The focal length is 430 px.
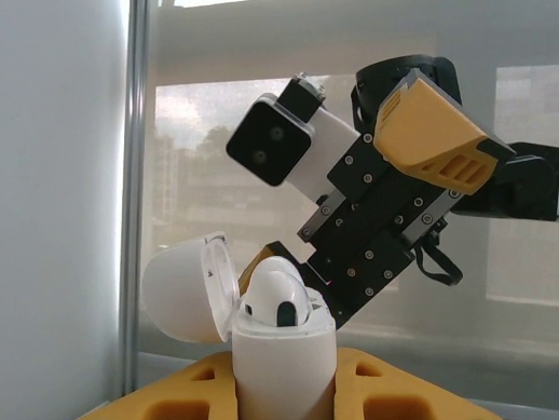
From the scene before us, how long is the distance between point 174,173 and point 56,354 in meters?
0.416

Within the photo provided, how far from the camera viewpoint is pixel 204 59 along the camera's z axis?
0.899 meters

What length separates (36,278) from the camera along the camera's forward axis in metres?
0.704

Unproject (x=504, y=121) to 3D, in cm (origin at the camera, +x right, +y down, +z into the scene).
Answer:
(39.8, -15.6, 75.1)

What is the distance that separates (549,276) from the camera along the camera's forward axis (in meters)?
0.747

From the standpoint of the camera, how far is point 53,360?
74.6 cm

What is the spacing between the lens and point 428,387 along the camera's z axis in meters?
0.074

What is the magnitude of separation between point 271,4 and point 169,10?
0.228 metres

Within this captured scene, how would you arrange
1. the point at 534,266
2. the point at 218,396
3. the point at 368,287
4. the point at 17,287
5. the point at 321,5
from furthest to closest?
the point at 321,5, the point at 534,266, the point at 17,287, the point at 368,287, the point at 218,396

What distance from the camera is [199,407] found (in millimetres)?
71

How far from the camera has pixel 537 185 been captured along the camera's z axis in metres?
0.306

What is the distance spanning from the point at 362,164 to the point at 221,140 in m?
0.687

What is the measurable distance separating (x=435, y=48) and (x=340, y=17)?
18.9 centimetres

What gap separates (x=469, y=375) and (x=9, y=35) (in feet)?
3.177

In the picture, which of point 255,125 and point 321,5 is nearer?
point 255,125

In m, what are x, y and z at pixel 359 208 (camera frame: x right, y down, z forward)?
(0.046, -0.001, 0.244)

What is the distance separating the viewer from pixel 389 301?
820 millimetres

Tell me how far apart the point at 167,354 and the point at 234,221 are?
0.348 meters

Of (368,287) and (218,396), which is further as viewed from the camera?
(368,287)

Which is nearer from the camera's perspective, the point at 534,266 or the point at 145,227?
the point at 534,266

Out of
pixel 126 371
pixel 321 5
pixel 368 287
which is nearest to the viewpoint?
pixel 368 287

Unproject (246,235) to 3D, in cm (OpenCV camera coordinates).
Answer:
(-6.9, 5.4, 88.4)

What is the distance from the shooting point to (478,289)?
77.8 centimetres
